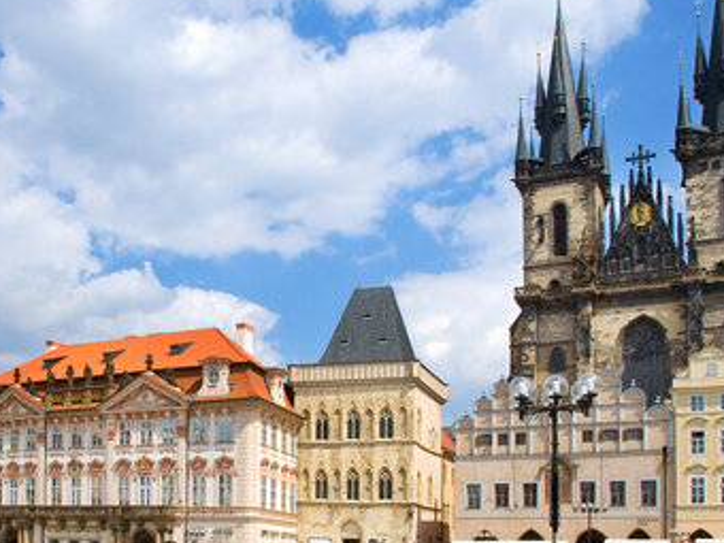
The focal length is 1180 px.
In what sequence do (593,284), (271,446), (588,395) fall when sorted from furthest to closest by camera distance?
(593,284) > (271,446) > (588,395)

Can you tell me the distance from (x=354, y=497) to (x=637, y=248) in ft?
85.8

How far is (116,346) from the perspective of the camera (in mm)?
68405

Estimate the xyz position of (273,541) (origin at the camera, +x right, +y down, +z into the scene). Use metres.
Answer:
(-4.50, 13.85, 59.61)

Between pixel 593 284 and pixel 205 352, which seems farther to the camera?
pixel 593 284

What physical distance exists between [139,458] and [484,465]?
735 inches

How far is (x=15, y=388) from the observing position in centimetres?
6477

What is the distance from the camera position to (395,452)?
61.4m

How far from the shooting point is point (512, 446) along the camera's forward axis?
64.4 meters

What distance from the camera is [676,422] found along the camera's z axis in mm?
61175

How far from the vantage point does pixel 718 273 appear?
2835 inches

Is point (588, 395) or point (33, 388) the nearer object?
point (588, 395)

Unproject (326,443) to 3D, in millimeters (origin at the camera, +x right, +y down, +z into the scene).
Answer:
(-1884, 9284, 63102)

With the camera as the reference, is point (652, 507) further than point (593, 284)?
No

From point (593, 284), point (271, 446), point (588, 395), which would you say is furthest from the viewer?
point (593, 284)

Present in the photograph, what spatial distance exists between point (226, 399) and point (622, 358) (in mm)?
26851

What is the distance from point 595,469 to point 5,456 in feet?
106

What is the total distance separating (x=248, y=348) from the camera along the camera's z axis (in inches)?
2660

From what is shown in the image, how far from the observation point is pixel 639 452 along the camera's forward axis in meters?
62.1

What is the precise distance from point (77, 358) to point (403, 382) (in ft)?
66.1

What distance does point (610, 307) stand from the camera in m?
74.1

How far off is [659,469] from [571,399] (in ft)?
26.4

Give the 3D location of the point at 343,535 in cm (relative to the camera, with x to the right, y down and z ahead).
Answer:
(-94, 1393, 6172)
